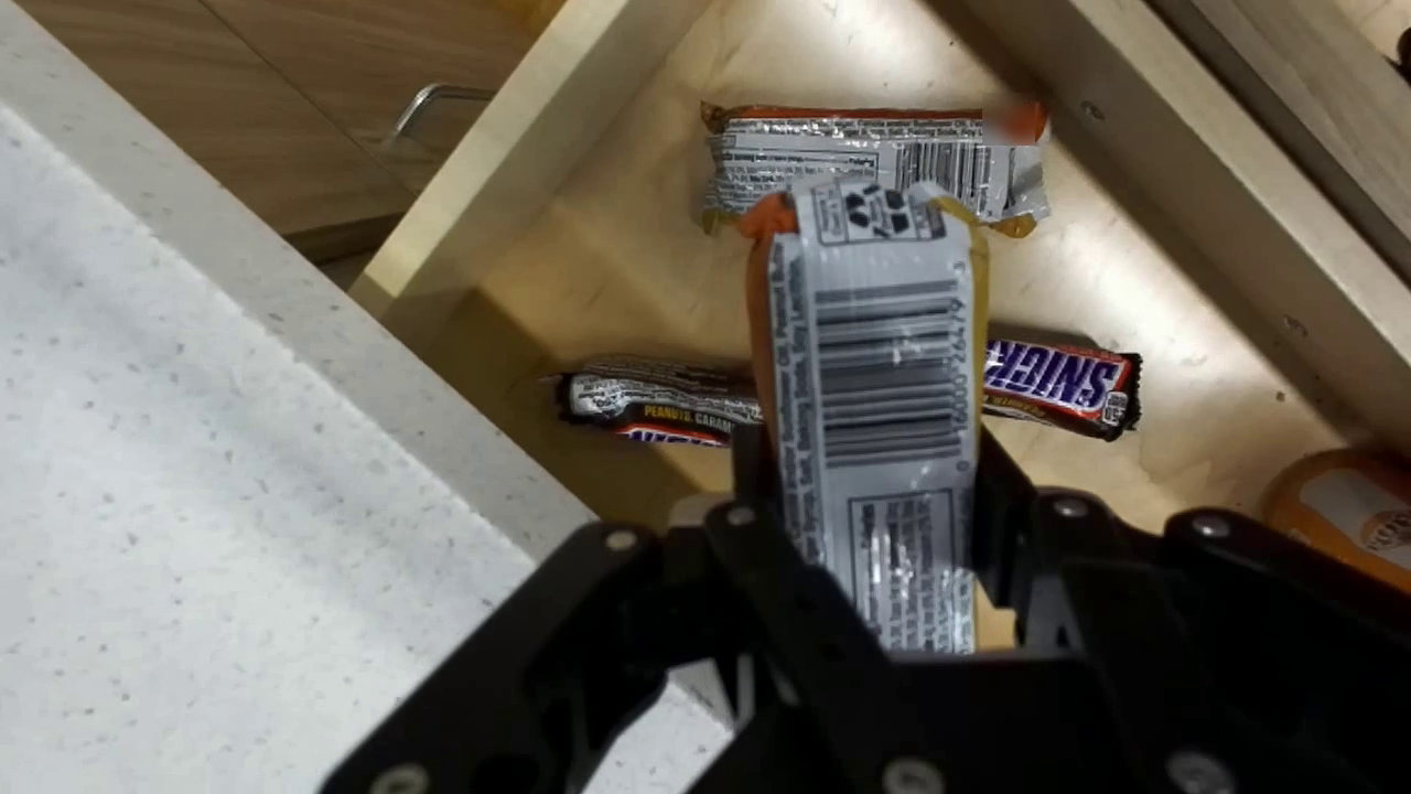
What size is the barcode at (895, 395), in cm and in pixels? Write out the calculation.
True span ≈ 3.1 cm
Edge pixels: (886, 287), (901, 461)
Span in the image = √((901 − 886)² + (461 − 287)²) = 175 px
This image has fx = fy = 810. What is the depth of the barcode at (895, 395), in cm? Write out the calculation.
Depth = focal length × true span / span in the image = 810 × 3.1 / 175 = 14.3 cm
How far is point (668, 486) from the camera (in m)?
0.353
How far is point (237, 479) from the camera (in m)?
0.198
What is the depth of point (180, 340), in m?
0.189
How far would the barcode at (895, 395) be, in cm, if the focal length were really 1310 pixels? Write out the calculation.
Depth = focal length × true span / span in the image = 1310 × 3.1 / 175 = 23.2 cm
